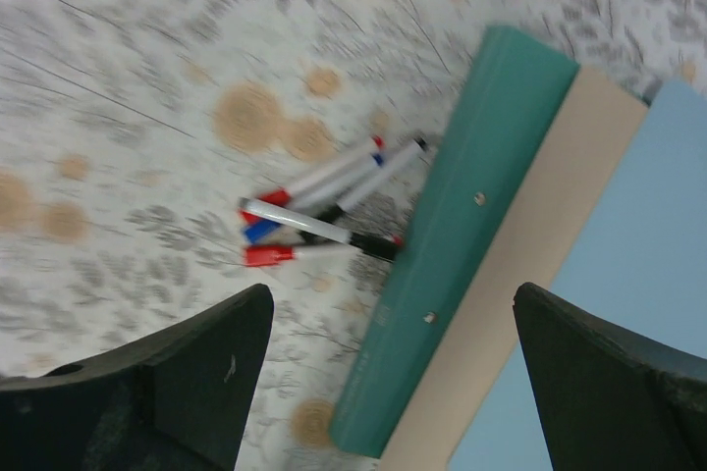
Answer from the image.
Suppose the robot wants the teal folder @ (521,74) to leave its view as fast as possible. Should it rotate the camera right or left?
left
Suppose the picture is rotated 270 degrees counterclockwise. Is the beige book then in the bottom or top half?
bottom
